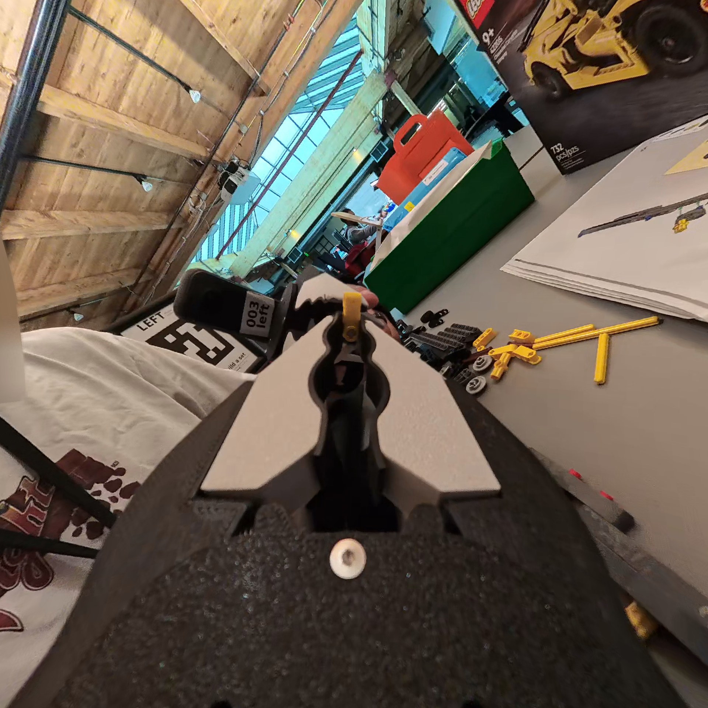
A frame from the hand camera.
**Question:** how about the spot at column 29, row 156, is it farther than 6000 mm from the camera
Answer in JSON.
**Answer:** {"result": false}

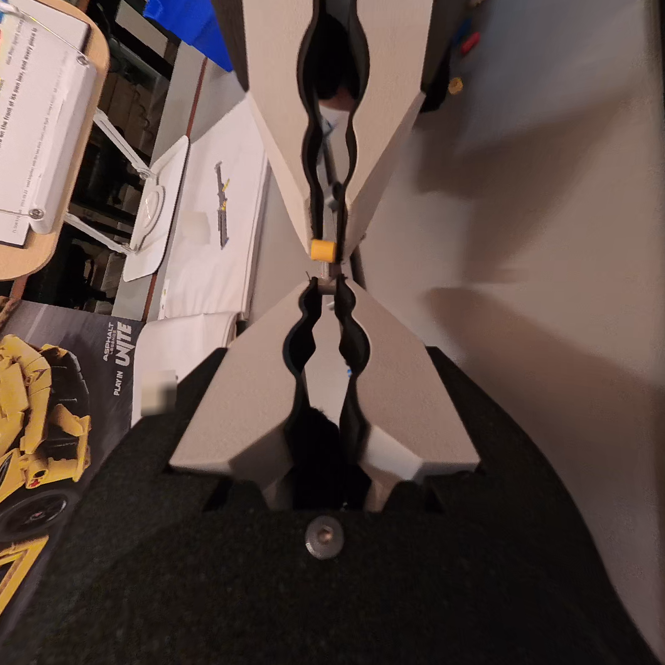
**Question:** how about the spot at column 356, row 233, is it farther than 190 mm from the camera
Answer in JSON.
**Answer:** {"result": false}

